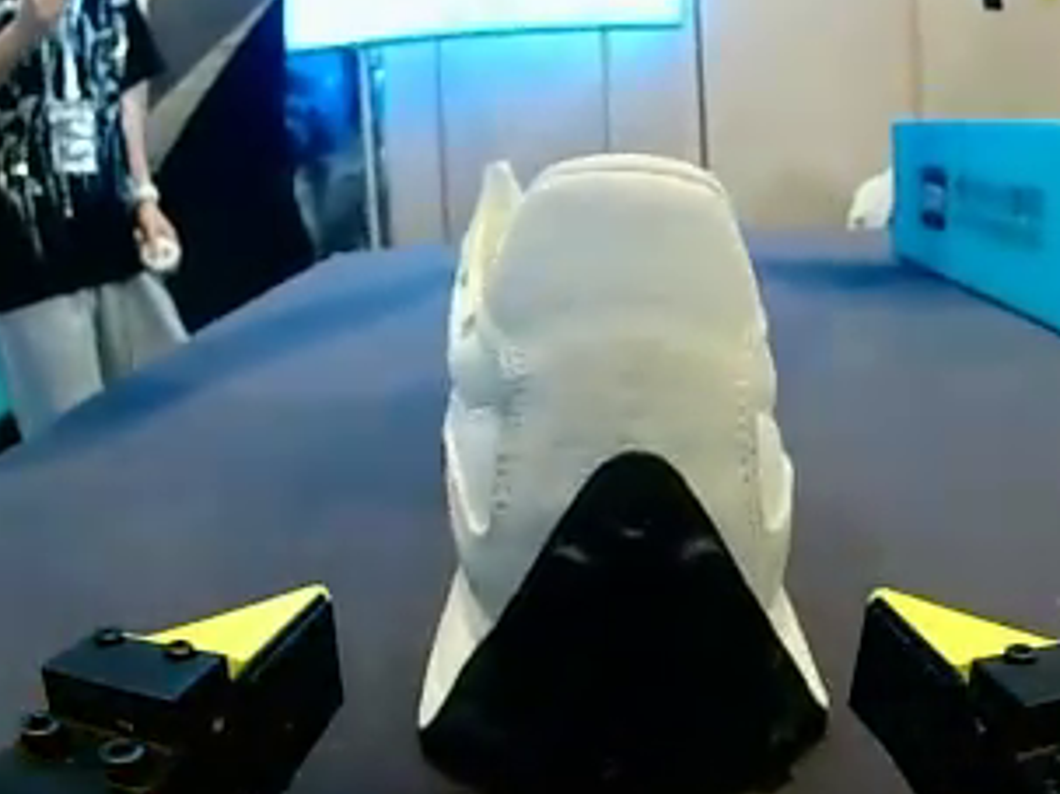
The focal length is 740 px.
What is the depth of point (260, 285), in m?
1.93
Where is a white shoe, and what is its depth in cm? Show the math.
Location: (610, 435)
Opposite edges: (623, 665), (636, 158)
Span in pixels = √((636 - 623)² + (665 - 158)²) = 507 px
Physical span ≈ 8.5 cm
Distance = focal length · physical span / span in pixels = 740 · 8.5 / 507 = 12.4 cm
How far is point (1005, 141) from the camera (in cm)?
47.9
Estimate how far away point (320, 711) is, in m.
0.11
